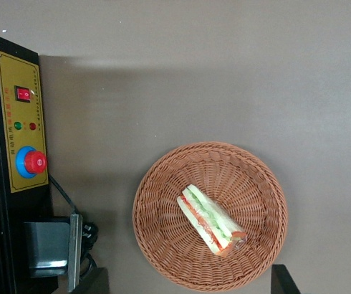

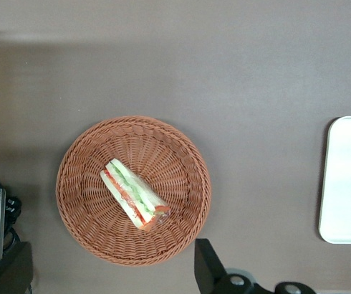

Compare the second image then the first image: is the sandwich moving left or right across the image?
right
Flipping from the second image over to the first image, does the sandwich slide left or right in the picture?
right
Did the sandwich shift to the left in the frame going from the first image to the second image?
yes
